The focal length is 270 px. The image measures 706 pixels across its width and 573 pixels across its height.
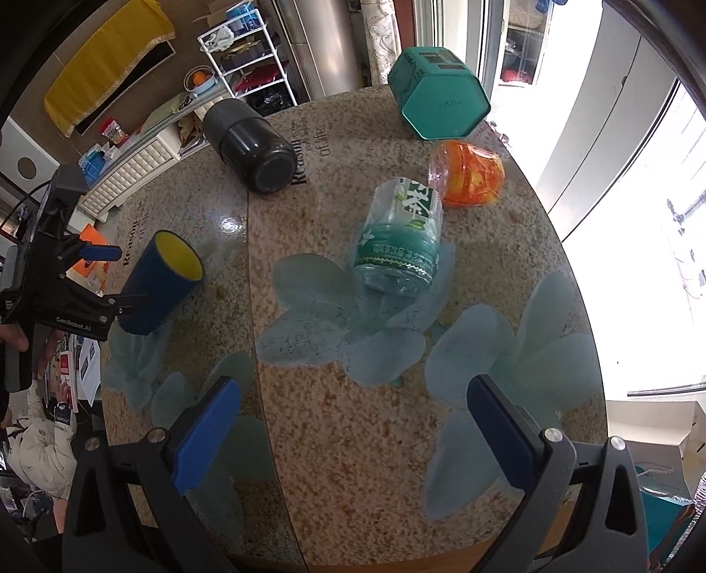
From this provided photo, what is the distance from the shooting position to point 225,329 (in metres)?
0.255

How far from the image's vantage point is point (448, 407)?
0.202 m

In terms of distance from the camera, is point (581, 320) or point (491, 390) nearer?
point (491, 390)

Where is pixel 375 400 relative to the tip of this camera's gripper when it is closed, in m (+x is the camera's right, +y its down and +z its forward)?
(0.015, 0.047, 0.085)

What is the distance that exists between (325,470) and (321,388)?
7.6 centimetres

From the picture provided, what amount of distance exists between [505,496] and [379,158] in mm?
374

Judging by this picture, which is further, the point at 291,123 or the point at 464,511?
the point at 291,123

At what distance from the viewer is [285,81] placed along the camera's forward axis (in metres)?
1.076

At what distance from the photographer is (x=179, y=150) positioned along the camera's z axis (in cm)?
142.6

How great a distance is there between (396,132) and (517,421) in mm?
333

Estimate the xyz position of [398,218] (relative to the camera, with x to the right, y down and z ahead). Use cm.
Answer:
(3.1, -5.8, 18.5)

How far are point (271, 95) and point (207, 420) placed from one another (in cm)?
174.9

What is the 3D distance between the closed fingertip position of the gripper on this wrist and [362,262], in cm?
8.7

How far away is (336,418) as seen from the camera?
214 mm

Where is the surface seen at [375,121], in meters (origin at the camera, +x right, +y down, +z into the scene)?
(0.027, -0.238, 0.304)

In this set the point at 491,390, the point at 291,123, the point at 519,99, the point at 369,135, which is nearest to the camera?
the point at 491,390

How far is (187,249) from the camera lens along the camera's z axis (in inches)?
10.75

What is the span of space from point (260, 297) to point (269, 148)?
154mm

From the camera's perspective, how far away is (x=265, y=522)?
192 mm

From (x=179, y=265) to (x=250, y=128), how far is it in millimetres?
175

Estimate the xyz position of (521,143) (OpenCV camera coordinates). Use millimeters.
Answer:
(816, -768, 979)

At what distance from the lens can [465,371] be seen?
20.8 cm

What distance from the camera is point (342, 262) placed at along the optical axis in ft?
0.830

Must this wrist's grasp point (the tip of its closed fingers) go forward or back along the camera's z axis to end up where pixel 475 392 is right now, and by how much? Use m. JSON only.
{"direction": "back", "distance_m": 0.026}

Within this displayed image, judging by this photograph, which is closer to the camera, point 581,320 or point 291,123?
point 581,320

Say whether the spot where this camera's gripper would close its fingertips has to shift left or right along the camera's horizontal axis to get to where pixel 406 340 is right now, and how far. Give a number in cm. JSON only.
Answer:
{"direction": "right", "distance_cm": 4.1}

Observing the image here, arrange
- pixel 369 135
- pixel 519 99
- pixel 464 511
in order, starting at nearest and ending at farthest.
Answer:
1. pixel 464 511
2. pixel 369 135
3. pixel 519 99
